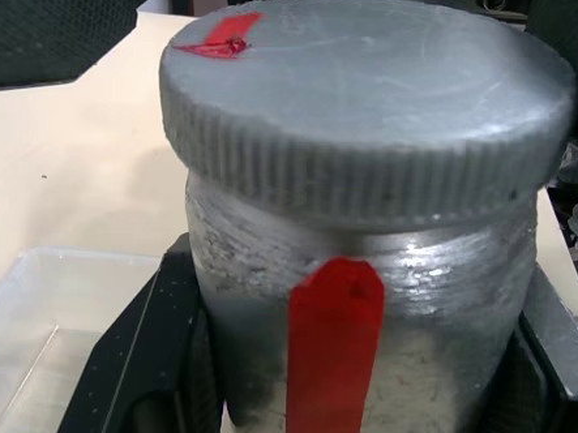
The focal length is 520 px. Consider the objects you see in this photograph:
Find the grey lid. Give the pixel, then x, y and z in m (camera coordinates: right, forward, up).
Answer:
[364, 86], at (0.008, 0.056, 0.014)

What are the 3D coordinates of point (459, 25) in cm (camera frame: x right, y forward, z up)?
(2.3, 6.8, 2.6)

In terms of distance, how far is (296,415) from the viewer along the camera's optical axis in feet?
0.215

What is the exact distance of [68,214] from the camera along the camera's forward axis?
34.7cm

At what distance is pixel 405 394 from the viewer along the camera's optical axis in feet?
0.202

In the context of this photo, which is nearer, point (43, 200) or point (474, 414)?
point (474, 414)

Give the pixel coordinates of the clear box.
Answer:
(0, 391)

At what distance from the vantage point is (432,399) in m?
0.063

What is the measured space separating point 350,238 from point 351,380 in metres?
0.018

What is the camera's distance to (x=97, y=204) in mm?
357

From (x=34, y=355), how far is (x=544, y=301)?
9.76 inches

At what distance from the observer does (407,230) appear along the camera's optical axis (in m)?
0.052

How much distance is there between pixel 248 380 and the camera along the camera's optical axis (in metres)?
0.067

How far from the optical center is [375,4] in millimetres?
72

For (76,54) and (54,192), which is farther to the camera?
(54,192)

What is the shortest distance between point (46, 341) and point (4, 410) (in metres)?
0.039

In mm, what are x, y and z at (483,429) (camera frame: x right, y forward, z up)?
(28, 73, -31)

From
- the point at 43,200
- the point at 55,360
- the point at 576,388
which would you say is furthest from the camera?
the point at 43,200

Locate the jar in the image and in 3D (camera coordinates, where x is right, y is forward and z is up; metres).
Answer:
(416, 335), at (0.014, 0.058, -0.013)

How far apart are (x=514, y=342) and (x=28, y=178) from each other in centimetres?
39.0
